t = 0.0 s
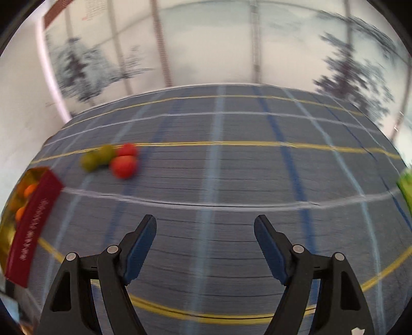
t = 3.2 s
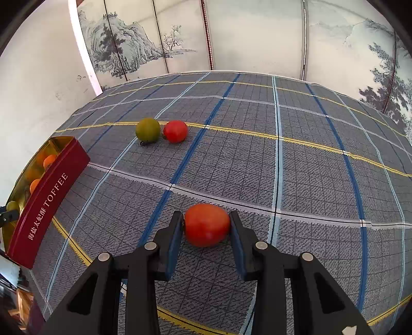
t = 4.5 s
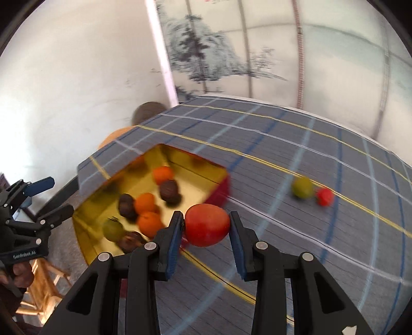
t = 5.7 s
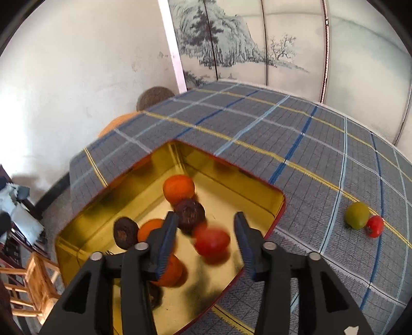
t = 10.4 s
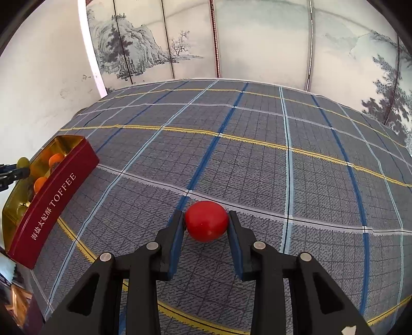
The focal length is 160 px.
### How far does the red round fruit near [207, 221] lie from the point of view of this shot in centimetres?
It's about 10.0 cm away.

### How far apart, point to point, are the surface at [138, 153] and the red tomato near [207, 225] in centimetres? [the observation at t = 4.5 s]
36.0 cm or so.

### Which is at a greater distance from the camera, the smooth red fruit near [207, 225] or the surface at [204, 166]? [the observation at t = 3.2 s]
It would be the surface at [204, 166].

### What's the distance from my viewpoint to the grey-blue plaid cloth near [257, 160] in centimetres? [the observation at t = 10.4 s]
Somewhere near 18.6 cm.

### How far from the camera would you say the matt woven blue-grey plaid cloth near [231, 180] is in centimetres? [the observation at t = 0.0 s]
That's 18.5 cm.

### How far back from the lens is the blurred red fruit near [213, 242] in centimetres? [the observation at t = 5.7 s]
It's roughly 12.8 cm from the lens.

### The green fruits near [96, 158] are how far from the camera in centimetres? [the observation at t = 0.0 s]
Estimated at 21.8 cm.

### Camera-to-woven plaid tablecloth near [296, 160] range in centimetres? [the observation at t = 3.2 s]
It's about 16.2 cm away.

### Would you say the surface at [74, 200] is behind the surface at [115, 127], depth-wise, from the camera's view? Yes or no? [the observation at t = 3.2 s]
No.

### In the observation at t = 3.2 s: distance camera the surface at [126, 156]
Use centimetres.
About 20.3 cm.

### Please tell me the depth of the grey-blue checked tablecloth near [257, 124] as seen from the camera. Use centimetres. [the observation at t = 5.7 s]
31.4 cm or so.

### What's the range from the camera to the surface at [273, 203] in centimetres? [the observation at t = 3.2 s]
It's 13.2 cm away.

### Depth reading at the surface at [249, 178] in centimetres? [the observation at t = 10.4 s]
Roughly 16.9 cm.

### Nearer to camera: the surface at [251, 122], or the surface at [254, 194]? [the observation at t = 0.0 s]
That's the surface at [254, 194].

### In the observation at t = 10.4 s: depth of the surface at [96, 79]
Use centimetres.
The camera is 127.2 cm from the surface at [96, 79].

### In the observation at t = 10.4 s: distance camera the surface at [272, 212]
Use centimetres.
The camera is 13.8 cm from the surface at [272, 212].

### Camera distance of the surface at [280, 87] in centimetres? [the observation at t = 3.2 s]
Its depth is about 31.5 cm.

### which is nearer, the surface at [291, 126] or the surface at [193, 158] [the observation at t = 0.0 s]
The closer one is the surface at [193, 158].

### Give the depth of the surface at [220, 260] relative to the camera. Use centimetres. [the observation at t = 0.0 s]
The surface at [220, 260] sits about 12.4 cm away.

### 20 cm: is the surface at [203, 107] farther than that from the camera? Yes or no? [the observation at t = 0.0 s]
Yes.

